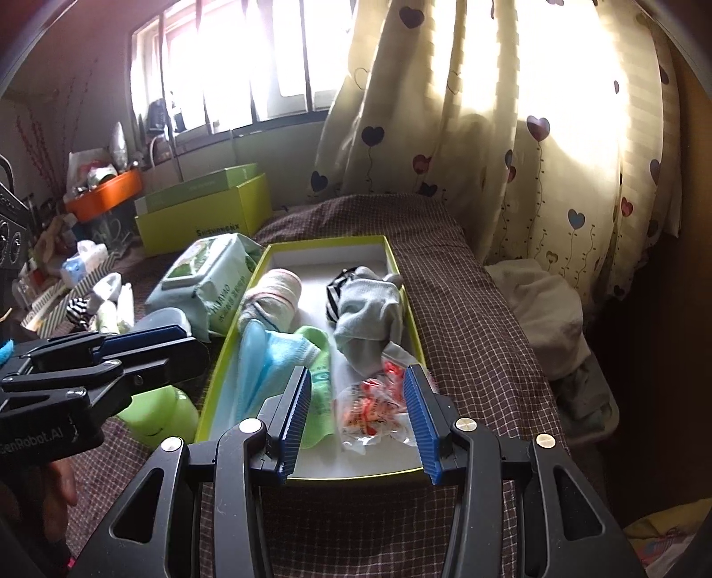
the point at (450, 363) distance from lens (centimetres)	21.8
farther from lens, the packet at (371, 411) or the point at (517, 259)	point at (517, 259)
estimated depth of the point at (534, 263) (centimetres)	55.7
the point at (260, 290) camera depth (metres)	0.238
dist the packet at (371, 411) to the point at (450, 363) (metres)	0.090
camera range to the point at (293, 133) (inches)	21.2
